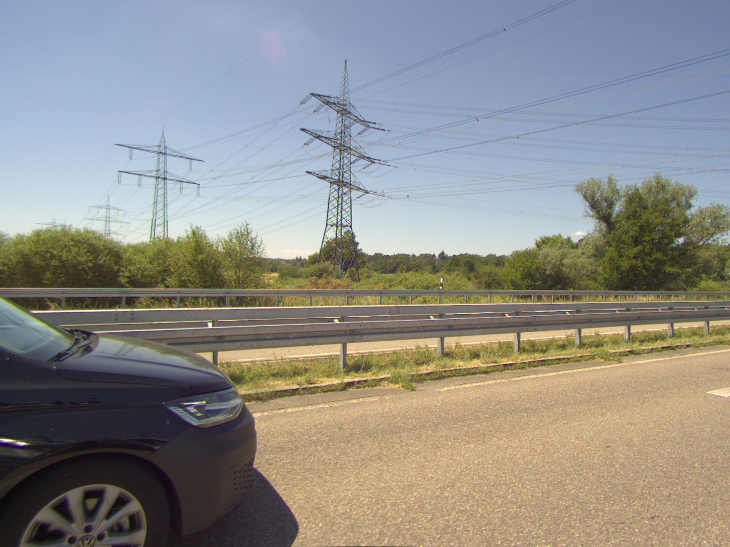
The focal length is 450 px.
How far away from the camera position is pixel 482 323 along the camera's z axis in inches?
328

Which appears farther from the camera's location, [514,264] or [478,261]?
[478,261]

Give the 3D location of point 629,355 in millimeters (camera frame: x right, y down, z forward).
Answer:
(5363, 1576, 8903)

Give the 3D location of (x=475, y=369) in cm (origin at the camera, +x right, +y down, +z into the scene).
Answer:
(183, 149, 720)

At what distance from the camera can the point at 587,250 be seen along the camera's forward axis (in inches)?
2300

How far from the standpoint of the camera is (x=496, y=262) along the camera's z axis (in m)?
60.9

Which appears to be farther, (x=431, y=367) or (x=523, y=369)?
(x=523, y=369)

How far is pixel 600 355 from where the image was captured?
28.4 feet

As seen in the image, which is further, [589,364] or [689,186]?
[689,186]

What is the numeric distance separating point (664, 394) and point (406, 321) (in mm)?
3670

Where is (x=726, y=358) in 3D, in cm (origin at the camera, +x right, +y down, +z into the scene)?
(722, 162, 878)

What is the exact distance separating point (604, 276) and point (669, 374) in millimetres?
50969

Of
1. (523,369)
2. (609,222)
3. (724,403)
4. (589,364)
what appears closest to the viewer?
(724,403)

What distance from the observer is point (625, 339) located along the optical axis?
33.7 feet

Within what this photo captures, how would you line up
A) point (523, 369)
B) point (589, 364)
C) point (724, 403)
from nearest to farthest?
1. point (724, 403)
2. point (523, 369)
3. point (589, 364)

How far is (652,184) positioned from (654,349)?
53766 millimetres

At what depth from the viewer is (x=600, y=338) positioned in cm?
1025

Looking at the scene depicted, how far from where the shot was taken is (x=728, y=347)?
1020cm

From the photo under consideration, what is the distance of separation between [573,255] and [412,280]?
20006mm

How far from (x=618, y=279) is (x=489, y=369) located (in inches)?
2079

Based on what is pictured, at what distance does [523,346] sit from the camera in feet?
30.5

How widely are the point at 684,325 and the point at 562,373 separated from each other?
948 centimetres

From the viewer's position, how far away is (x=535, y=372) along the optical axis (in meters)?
7.12
